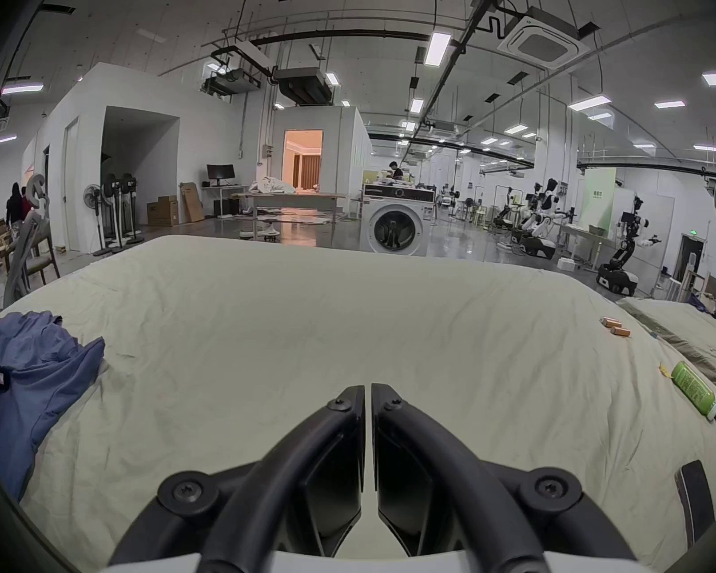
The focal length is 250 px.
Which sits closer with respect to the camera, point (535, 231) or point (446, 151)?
point (535, 231)

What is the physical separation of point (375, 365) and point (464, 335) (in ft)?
0.636

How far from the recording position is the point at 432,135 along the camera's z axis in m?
7.049

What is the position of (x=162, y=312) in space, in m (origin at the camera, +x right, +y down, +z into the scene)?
(-0.408, 0.057, 0.426)

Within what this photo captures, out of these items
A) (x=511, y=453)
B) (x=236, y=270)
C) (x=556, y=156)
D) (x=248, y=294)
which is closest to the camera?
(x=511, y=453)

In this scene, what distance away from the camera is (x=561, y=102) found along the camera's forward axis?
13.447 feet

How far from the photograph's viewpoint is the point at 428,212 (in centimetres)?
198.6

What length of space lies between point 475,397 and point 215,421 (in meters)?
0.334

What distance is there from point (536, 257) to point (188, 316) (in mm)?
5201

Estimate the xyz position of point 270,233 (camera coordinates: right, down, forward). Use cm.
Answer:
(-116.8, -69.5, 319.2)

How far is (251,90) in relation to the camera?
4.904m

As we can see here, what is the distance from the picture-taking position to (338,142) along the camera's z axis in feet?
20.150

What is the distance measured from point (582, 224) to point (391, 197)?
4.833 meters

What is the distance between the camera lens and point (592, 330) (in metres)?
0.448

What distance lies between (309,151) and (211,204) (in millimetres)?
3127

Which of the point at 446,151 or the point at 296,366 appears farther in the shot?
the point at 446,151

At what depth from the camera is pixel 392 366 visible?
362 mm

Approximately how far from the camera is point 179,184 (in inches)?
167.50

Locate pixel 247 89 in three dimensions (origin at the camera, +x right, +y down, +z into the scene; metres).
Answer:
(-2.948, -5.023, 4.808)

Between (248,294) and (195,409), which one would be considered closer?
(195,409)

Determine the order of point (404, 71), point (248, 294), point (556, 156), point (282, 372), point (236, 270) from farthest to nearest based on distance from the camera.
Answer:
point (404, 71)
point (556, 156)
point (236, 270)
point (248, 294)
point (282, 372)

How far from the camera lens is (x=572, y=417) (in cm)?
23.9

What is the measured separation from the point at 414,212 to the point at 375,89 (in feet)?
25.935
